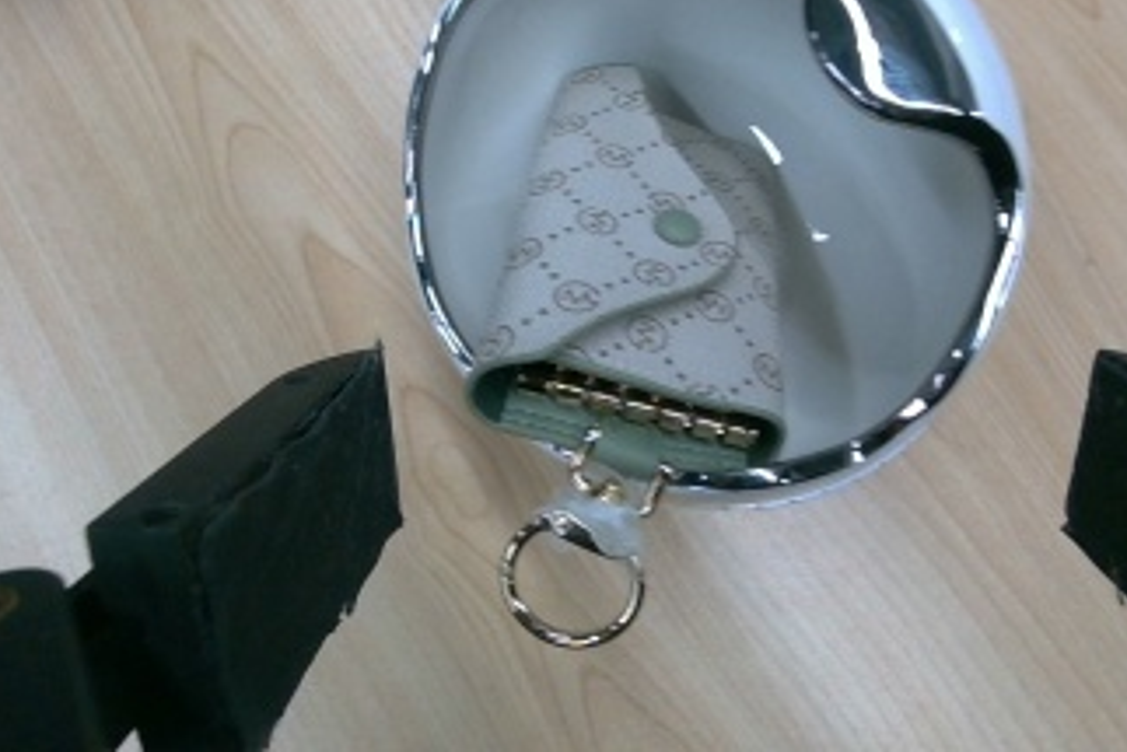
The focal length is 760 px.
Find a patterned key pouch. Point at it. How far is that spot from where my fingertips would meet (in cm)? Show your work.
Where the fingertips would meet: pixel (727, 376), depth: about 11.2 cm
Patterned key pouch: pixel (628, 348), depth: about 14.7 cm
Ahead = object depth - fingertip depth = 14.7 - 11.2 = 3.5 cm
Right of the fingertips: about -1.6 cm
Down from the fingertips: about -0.3 cm
Straight-line distance = sqrt(ahead^2 + right^2 + down^2) = sqrt(3.5^2 + (-1.6)^2 + (-0.3)^2) = 3.9 cm
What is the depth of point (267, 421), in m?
0.073
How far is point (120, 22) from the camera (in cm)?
23.7
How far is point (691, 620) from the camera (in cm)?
22.4
